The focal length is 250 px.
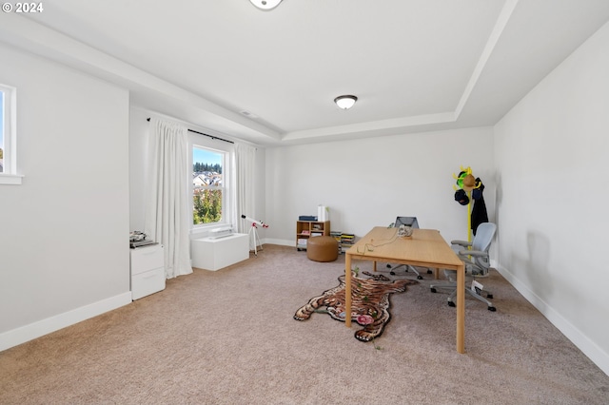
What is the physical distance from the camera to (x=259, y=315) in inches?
99.3

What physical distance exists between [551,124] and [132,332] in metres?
4.48

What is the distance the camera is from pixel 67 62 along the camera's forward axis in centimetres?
228

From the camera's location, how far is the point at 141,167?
138 inches

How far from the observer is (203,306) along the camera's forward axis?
2725 mm

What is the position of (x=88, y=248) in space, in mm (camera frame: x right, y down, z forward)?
(-2191, 467, 2502)

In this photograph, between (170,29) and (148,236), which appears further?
(148,236)

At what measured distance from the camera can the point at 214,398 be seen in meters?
1.48

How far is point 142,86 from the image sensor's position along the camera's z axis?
2.79 meters

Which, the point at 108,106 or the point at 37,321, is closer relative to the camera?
the point at 37,321

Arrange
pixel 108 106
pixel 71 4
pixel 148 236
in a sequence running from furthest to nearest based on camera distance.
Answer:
pixel 148 236, pixel 108 106, pixel 71 4

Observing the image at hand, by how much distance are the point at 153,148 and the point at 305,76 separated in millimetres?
2381

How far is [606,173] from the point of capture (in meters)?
1.76

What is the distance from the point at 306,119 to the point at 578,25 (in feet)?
10.9

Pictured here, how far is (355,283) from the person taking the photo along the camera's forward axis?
3.40 meters

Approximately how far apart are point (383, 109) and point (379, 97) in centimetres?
55

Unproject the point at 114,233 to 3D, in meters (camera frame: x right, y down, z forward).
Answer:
(-2.09, 0.34, 2.72)

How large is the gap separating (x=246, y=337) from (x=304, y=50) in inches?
106

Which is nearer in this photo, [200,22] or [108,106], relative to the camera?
[200,22]

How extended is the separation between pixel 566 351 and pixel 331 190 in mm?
4204

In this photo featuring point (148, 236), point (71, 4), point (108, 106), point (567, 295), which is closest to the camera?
point (71, 4)

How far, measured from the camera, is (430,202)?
15.6ft

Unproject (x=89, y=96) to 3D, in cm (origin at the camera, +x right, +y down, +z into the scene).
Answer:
(-218, -108, 252)
